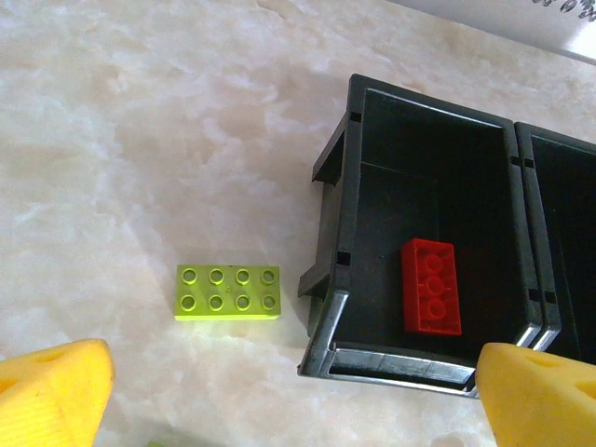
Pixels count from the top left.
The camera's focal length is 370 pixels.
[request] For the spot at pixel (89, 262) and the spot at pixel (382, 259), whose distance to the camera is larger?
[reply] The spot at pixel (382, 259).
[request] Can you tell me whether the lime brick @ (228, 291) or the spot at pixel (420, 88) is closer to the camera?
[reply] The lime brick @ (228, 291).
[request] camera to the spot at pixel (250, 315) distance pls
Use centimetres. Roughly is fine.
[reply] 22 centimeters.
[request] How far from the lime brick @ (228, 291) is the red brick @ (431, 286)? Use centimetres. Roughly is fine.
[reply] 14 centimeters.
[request] Now find how far the spot at pixel (89, 262) is from the spot at pixel (420, 88). Use centimetres. Roughly is fine.
[reply] 32 centimeters.
[request] is the red brick @ (431, 286) closer than 49 centimeters to the camera
[reply] Yes.
